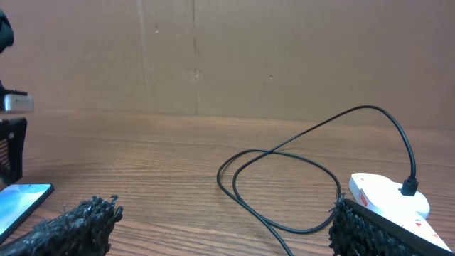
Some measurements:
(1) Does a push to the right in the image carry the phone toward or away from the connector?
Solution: Toward.
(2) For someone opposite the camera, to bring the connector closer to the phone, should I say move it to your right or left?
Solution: Right.
